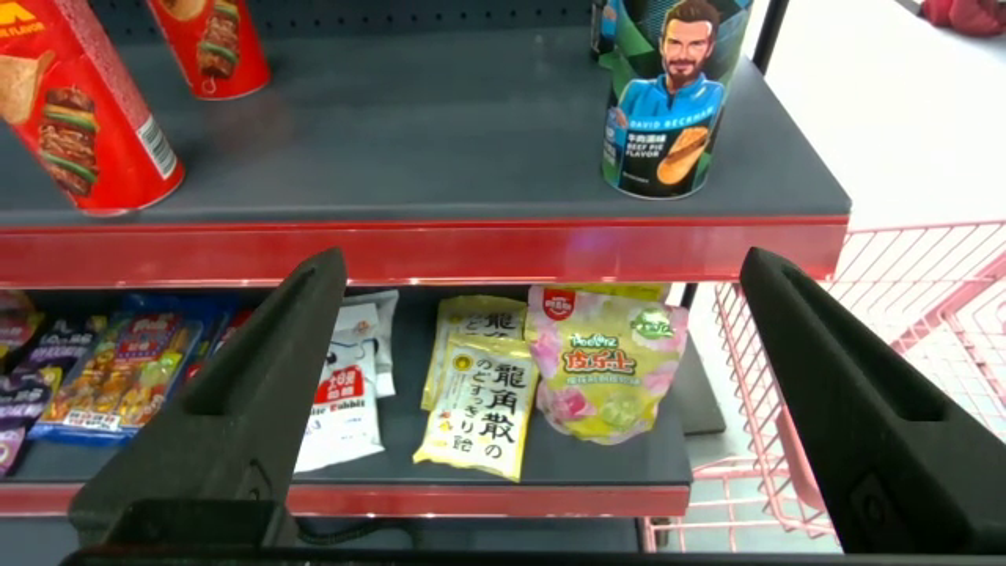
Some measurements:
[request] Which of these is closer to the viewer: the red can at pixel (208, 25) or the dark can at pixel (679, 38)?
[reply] the dark can
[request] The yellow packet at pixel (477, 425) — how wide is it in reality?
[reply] 12.0 centimeters
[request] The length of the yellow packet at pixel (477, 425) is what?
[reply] 18.3 centimeters
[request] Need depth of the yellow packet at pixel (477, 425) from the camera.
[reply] 67.2 centimeters
